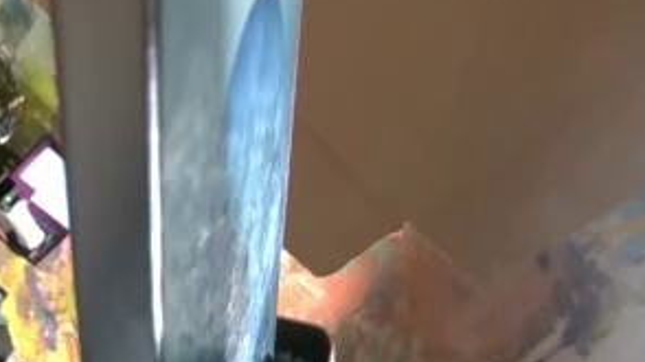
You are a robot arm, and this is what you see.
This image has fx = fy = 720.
> How far are the spot at pixel x=444, y=156 and the spot at pixel x=369, y=235 from each other (inches)?
roughly 5.7 inches
> Along the viewing direction, how far away is the spot at pixel x=167, y=255 (inches)?
roughly 2.5 inches
> Need depth of the spot at pixel x=589, y=159 from the camera. Give it in inches.
roughly 34.9 inches
> Of the spot at pixel x=444, y=156 and the spot at pixel x=411, y=273, which sits deeper in the scene?
the spot at pixel x=411, y=273
> From where the camera stands, is the spot at pixel x=369, y=235 or the spot at pixel x=512, y=297 closer?
the spot at pixel x=369, y=235
> How much distance separates the camera from the spot at pixel x=538, y=277 (inches)?
roughly 106.3 inches
> Give an estimate of the distance between the spot at pixel x=512, y=297 and the spot at pixel x=411, y=273. Give it in inches.
roughly 14.3 inches
